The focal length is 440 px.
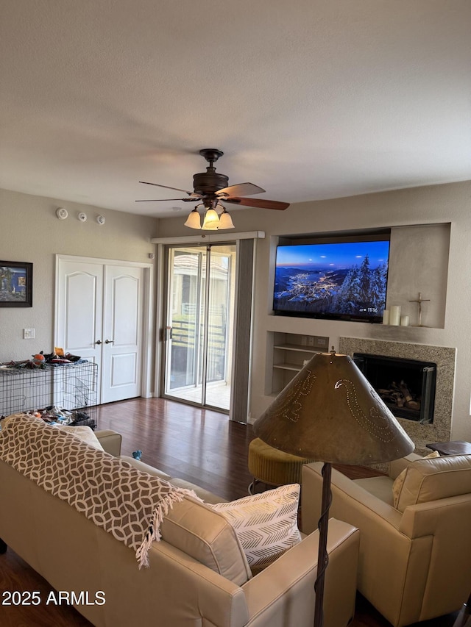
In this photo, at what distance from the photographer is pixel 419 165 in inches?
140

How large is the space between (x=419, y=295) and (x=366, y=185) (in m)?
1.19

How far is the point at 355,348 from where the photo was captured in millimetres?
4684

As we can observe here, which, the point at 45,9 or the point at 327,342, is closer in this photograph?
the point at 45,9

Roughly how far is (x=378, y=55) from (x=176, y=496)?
2051 mm

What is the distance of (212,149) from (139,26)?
60.1 inches

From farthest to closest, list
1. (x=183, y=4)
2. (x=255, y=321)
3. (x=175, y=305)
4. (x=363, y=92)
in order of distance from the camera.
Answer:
1. (x=175, y=305)
2. (x=255, y=321)
3. (x=363, y=92)
4. (x=183, y=4)

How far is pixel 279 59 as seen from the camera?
2020 millimetres

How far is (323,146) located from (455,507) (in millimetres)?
2413

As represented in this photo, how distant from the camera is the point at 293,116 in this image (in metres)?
2.65

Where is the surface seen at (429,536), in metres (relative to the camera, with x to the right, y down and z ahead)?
(0.90, 1.03, 2.04)

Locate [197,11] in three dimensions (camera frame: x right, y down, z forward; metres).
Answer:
(-0.15, -1.17, 1.71)

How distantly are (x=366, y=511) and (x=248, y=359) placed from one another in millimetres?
3470

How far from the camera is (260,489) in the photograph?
3760mm

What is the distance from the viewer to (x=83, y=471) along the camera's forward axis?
6.31 ft

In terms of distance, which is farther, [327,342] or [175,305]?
[175,305]

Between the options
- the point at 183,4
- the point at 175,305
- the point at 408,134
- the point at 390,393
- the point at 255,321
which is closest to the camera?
the point at 183,4

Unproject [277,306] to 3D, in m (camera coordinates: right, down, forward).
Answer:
(0.53, -0.08, 5.53)

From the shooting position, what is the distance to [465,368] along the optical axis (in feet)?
13.0

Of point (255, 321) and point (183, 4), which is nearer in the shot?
point (183, 4)

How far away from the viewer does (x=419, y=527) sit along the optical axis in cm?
201

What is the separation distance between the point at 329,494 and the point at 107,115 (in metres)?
2.51

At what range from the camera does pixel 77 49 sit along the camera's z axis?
201cm
